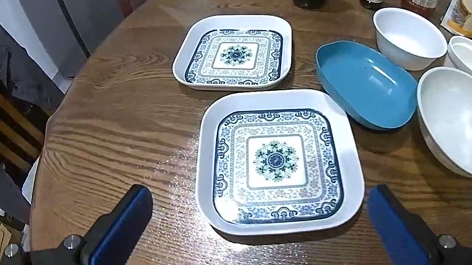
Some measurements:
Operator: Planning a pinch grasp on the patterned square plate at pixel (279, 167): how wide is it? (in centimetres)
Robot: approximately 15.9 centimetres
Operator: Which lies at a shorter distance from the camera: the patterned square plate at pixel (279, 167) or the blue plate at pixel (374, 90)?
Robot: the patterned square plate
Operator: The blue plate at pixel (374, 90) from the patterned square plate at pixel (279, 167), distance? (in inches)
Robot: approximately 6.2 inches
